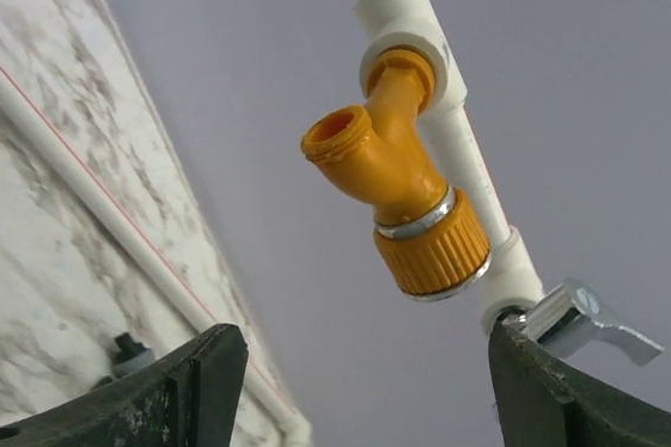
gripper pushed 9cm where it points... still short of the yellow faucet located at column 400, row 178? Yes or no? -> no
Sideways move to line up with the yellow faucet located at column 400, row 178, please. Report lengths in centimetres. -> 1.0cm to the right
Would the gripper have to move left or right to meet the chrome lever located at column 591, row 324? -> right
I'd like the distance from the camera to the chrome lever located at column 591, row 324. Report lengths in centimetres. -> 24.3cm
